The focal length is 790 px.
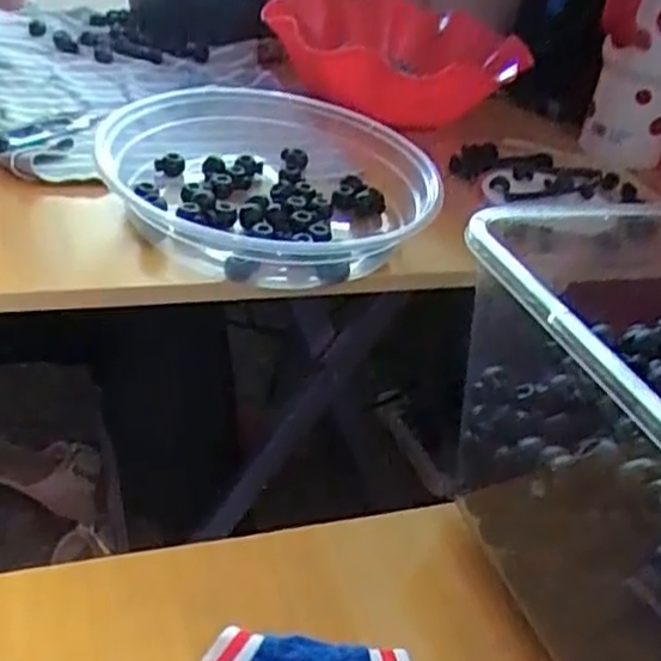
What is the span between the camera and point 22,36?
0.771m

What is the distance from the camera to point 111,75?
68.9cm

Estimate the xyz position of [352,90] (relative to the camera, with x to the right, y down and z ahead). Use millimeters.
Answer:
(20, -220, 722)

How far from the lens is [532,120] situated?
34.48 inches

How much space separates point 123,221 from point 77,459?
554mm

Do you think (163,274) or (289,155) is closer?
(163,274)

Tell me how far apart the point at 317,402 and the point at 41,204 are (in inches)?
12.68

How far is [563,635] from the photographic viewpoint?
306 millimetres

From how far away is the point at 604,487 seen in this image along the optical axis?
264 mm

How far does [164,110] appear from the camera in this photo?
1.789 ft

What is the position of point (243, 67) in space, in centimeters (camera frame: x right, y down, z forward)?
(-8.8, -26.5, 79.3)

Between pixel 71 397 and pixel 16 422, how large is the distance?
0.075m

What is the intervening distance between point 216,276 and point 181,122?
0.182 m

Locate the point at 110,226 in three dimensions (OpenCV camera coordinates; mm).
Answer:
(-133, -63, 475)

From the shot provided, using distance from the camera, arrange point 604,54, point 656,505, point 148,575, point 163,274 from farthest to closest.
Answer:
1. point 604,54
2. point 163,274
3. point 148,575
4. point 656,505

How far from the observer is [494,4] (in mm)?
1081

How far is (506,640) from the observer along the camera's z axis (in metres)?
0.342

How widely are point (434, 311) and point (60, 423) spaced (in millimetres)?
591

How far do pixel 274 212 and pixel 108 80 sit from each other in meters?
0.284

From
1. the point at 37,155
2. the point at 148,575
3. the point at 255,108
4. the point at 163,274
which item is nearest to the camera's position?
the point at 148,575

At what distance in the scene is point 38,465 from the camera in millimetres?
960

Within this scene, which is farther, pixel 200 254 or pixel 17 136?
pixel 17 136

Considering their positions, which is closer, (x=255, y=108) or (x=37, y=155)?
(x=37, y=155)
